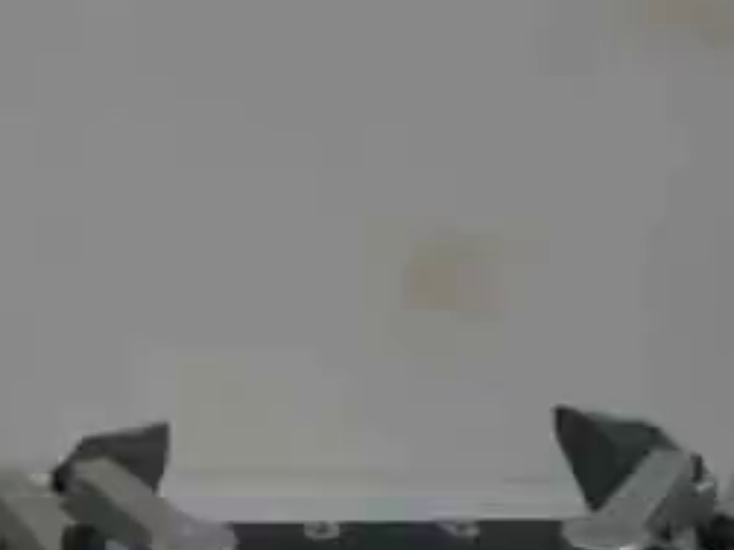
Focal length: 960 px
Could you estimate how far the point at column 308, row 457 is from the camera (centimetres)? Answer: About 64.8cm from the camera.
Need depth of the point at column 340, row 299 from the camera. Measure in centimetres. Answer: 61.7cm or so.
Depth estimate for the point at column 475, row 305, please. Measure in centimetres. Answer: That's 62.0cm.
